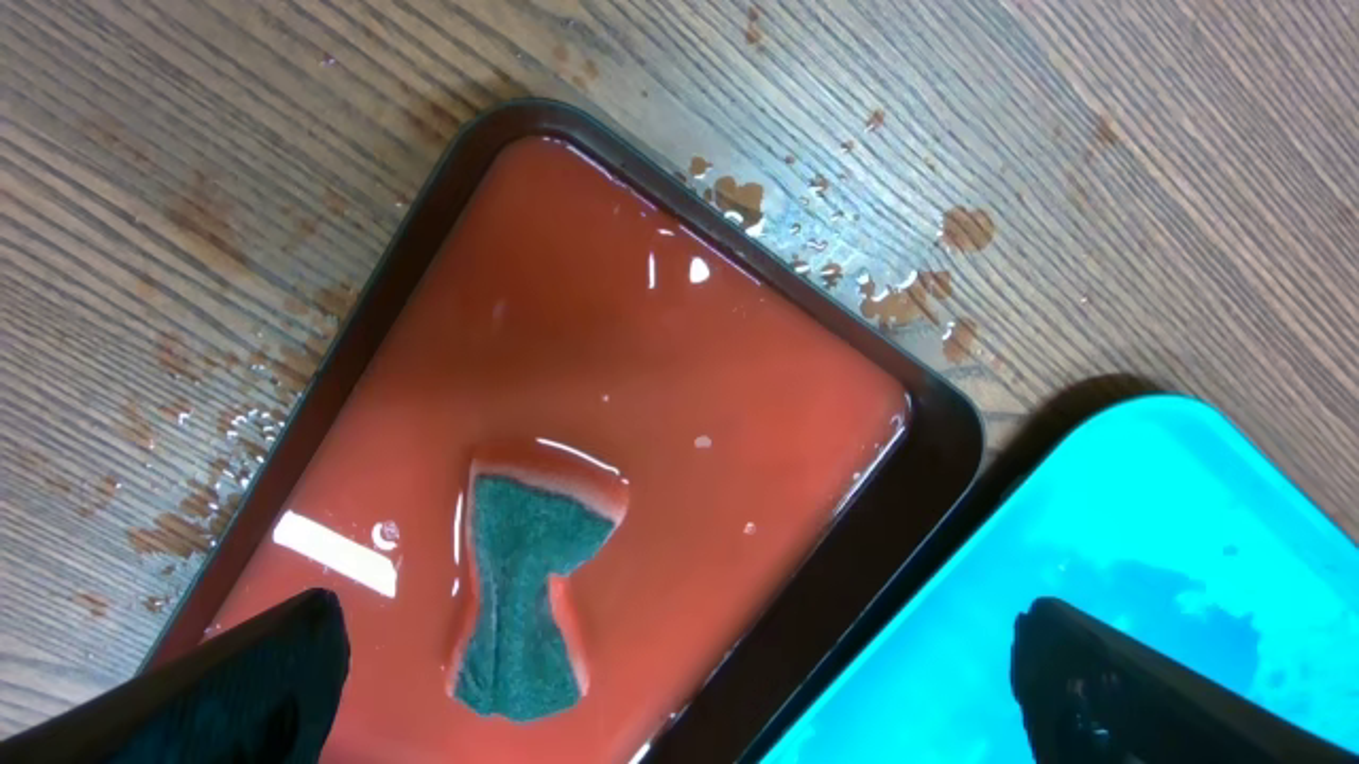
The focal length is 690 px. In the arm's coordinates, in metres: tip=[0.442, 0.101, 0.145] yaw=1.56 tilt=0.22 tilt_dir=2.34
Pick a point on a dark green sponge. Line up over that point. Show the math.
Dark green sponge: at (527, 591)
Spot straight below the gripper: (610, 358)
Error right in the image ≈ -0.031 m
Error up in the image ≈ -0.074 m
Image right, in the arm's axes = (cos(yaw), sin(yaw)) = (cos(1.56), sin(1.56)) = (0.011, 1.000)
Image up, in the arm's axes = (-sin(yaw), cos(yaw)) = (-1.000, 0.011)
Move = error right × image right + error up × image up = -0.031 × (0.011, 1.000) + (-0.074) × (-1.000, 0.011) = (0.074, -0.032) m
Target = tip + move = (0.442, 0.101) + (0.074, -0.032) = (0.516, 0.069) m
Distance to move = √(0.074² + (-0.032)²) = 0.081 m
Lined up before the move (within 0.02 m)? 0.081 ≥ 0.02, so no
